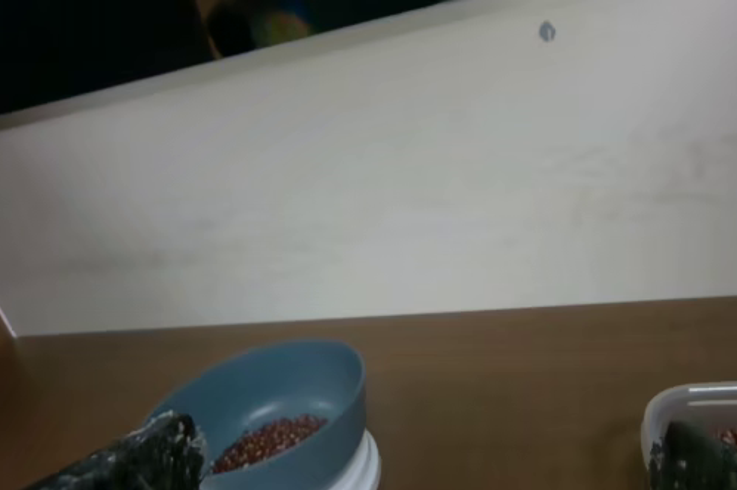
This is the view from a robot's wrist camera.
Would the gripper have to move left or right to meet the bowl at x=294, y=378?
left

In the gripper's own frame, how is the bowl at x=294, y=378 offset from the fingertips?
left 12.8 cm, down 20.4 cm, forward 28.1 cm

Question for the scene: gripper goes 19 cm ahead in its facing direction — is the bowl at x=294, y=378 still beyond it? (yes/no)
yes

